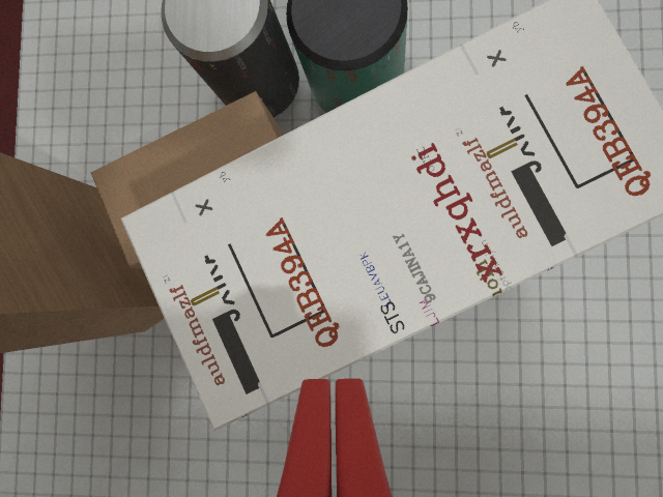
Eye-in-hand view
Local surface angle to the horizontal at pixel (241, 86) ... 90°
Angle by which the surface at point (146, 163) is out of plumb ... 90°
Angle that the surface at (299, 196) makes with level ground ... 0°
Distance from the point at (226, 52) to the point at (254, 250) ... 192 millimetres
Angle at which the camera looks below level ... 82°
